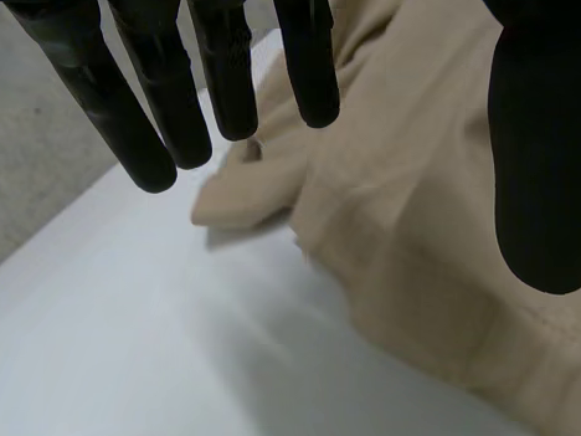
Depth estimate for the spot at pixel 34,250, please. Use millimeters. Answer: I'd estimate 557 millimeters.
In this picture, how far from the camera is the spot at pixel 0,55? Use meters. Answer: Looks like 0.542 meters.
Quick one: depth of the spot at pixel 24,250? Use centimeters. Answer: Approximately 57.7 centimeters.
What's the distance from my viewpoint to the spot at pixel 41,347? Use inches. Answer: Somewhere near 14.5 inches.
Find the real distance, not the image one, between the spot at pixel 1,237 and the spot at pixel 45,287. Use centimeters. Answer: About 17.4 centimeters.
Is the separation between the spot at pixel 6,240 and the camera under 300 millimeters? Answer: no
